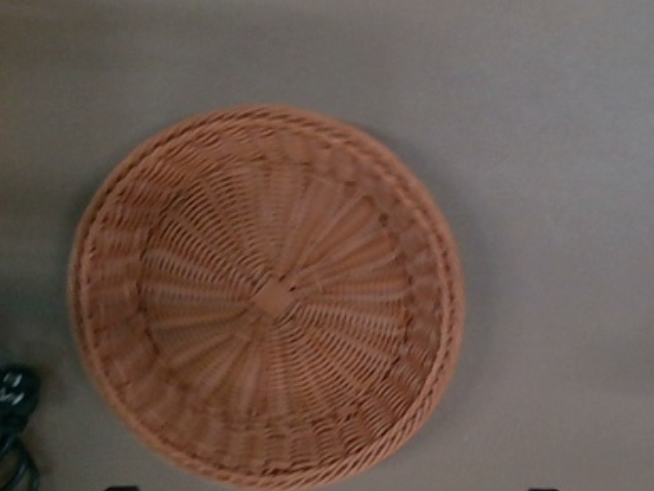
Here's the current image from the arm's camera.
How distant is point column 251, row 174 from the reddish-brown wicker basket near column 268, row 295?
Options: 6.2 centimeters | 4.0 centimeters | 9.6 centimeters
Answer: 9.6 centimeters
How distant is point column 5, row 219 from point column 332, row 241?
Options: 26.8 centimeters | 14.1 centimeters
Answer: 26.8 centimeters
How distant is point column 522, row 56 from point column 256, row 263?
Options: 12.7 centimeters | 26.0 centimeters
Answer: 26.0 centimeters
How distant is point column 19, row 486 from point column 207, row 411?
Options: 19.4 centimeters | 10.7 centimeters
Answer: 19.4 centimeters
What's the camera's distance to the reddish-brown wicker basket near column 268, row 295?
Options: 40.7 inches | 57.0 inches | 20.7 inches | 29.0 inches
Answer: 20.7 inches
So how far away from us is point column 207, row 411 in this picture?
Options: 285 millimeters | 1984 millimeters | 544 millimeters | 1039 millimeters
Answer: 544 millimeters
